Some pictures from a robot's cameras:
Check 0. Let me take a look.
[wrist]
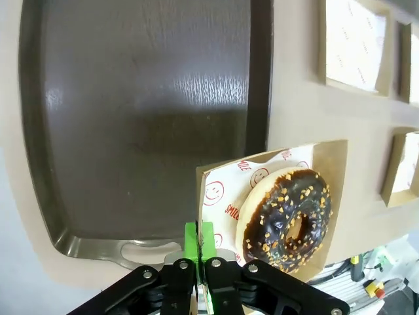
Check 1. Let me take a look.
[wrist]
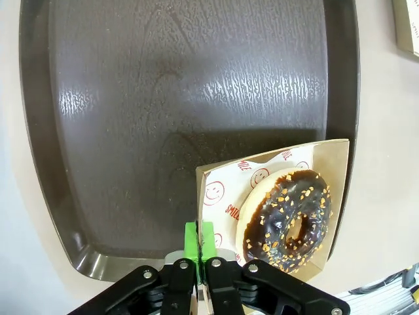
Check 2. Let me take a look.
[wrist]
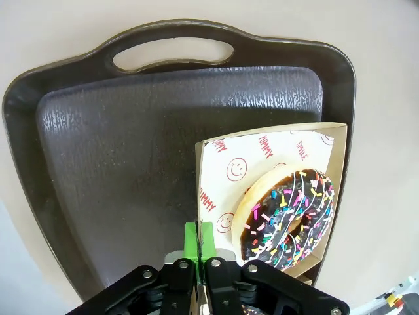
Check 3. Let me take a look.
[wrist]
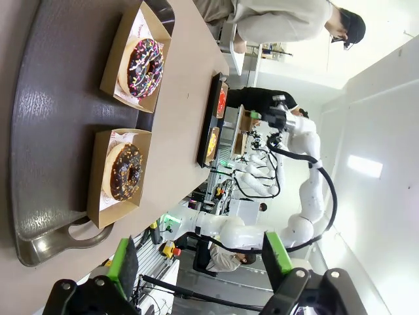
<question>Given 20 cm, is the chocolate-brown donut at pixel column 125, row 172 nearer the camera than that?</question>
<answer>Nope.</answer>
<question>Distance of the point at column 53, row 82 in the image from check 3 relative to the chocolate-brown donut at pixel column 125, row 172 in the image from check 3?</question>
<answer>Approximately 18.1 cm.</answer>
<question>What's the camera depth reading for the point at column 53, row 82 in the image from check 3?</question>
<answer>Its depth is about 21.3 cm.</answer>
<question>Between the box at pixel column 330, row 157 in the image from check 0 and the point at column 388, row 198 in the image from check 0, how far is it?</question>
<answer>I get 29.4 cm.</answer>
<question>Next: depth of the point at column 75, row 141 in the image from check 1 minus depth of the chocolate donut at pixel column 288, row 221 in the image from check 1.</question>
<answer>About 3.2 cm further away.</answer>
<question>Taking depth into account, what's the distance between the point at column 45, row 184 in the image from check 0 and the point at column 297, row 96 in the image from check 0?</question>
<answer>Around 34.5 cm, point to point.</answer>
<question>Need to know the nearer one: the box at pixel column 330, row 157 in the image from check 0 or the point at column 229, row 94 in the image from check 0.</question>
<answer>Should be the box at pixel column 330, row 157 in the image from check 0.</answer>
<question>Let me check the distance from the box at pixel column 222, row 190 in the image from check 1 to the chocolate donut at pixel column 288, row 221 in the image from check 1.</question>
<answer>That's roughly 5.7 cm.</answer>
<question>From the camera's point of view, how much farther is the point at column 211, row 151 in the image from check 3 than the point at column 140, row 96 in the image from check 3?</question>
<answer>67.3 cm farther.</answer>
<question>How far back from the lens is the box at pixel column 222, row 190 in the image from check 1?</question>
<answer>Close to 15.7 cm.</answer>
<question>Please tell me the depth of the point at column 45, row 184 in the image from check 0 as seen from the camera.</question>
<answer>Depth: 25.6 cm.</answer>
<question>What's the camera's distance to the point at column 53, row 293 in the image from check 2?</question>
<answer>Close to 25.1 cm.</answer>
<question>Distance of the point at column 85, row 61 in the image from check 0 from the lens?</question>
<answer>The depth is 22.7 cm.</answer>
